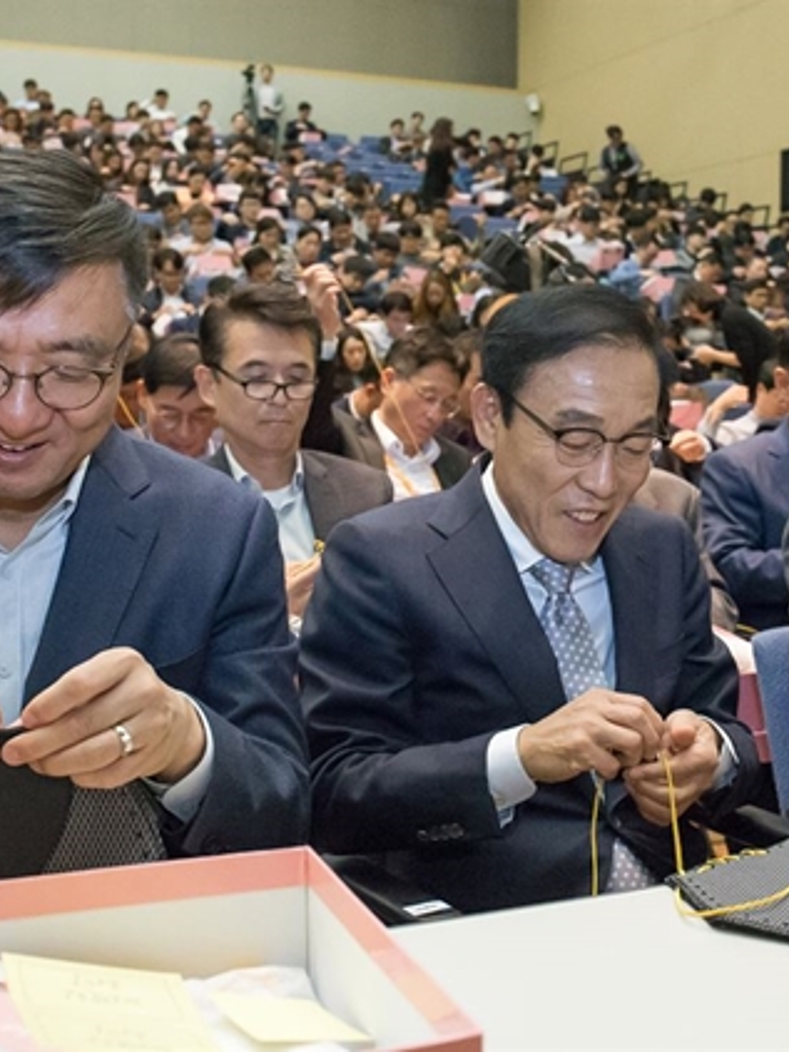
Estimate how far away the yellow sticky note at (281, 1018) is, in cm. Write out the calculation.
Edge pixels: (213, 996), (368, 1041)
True size ≈ 9.8 cm
Apparent size = √((368 - 213)² + (1041 - 996)²) = 161 px
Focal length ≈ 1340 px
Depth = focal length × true size / apparent size = 1340 × 9.8 / 161 = 81.6 cm
